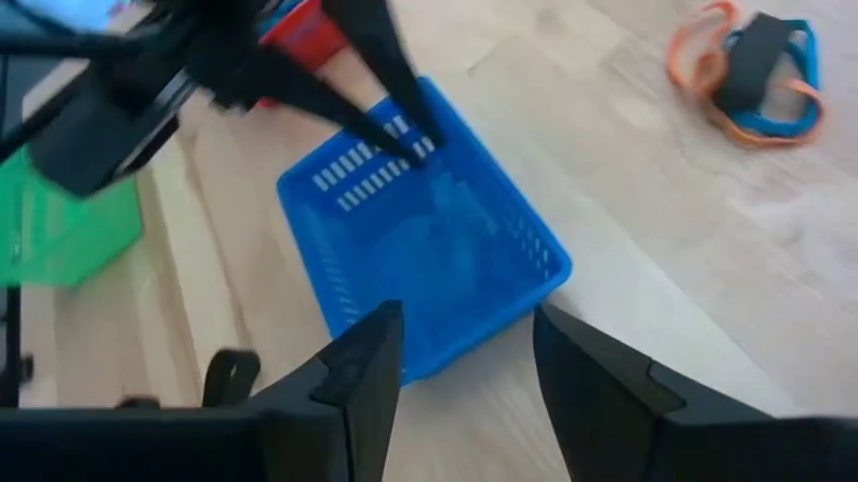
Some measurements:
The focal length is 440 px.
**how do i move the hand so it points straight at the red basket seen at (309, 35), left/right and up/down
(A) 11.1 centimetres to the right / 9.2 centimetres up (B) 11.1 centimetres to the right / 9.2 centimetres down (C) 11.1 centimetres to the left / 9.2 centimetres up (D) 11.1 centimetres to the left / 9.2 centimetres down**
C

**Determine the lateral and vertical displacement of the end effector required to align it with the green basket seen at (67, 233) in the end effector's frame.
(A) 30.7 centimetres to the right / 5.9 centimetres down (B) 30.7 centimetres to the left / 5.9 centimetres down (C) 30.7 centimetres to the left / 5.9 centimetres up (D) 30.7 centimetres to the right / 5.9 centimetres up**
B

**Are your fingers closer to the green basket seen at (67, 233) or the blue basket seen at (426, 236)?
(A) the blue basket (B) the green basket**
A

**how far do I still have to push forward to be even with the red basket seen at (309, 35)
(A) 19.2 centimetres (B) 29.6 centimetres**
B

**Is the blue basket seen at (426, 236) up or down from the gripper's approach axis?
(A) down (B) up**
A

